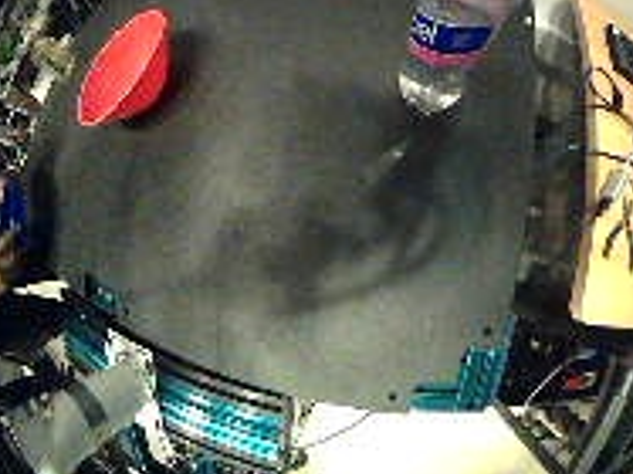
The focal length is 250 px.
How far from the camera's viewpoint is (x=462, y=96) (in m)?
0.24

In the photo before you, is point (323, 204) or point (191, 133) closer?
point (323, 204)

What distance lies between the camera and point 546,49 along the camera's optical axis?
43.3 centimetres

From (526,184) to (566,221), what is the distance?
72.7 centimetres

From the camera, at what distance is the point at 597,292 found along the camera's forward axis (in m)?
0.21

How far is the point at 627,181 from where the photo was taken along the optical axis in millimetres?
196

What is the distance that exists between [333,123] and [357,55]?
3.83 inches

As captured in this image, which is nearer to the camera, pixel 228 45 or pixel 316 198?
pixel 316 198

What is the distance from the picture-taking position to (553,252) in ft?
2.15

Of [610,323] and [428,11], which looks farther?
[610,323]

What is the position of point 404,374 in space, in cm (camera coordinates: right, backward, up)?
(8.4, -24.2, -14.6)

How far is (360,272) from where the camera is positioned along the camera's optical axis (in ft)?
0.84

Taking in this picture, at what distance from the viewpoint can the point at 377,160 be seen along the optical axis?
0.843 feet

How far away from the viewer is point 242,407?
0.38m

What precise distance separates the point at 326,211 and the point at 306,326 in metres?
0.12

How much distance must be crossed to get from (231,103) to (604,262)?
54.0 centimetres

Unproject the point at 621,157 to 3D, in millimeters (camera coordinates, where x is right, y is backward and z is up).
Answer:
(433, -190, 123)

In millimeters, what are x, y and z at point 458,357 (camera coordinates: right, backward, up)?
(143, -230, -132)

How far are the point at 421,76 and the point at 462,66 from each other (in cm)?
4.0

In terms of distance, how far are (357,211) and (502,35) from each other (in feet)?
1.08

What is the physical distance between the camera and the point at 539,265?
0.71 metres
